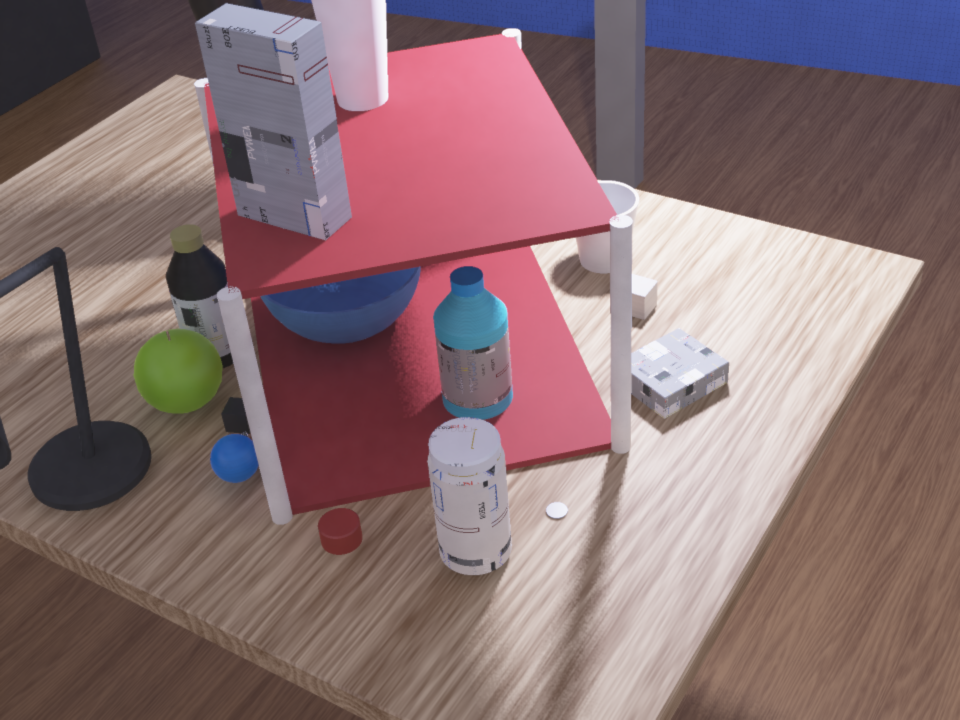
depth check: pixel (72,71) vs the block at (235,416), which is farther pixel (72,71)
Estimate, in the real 3D scene, the distance from the block at (235,416) to the coin at (556,510). Use millimetres. 322
What's the distance from my viewpoint to the box at (675,372)? Use millimetres. 1200
Checking: how far is the ball at (234,458) from my camera right now? Use millimetres. 1134
Which is the more distant of pixel (95,440) and pixel (437,514)? pixel (95,440)
